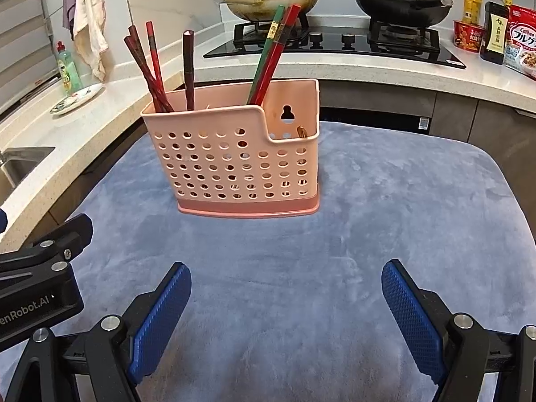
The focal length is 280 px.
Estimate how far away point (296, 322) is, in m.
0.234
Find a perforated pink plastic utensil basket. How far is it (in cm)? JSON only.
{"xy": [231, 157], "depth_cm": 27.6}
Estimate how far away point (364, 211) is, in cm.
32.7
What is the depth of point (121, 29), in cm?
60.5
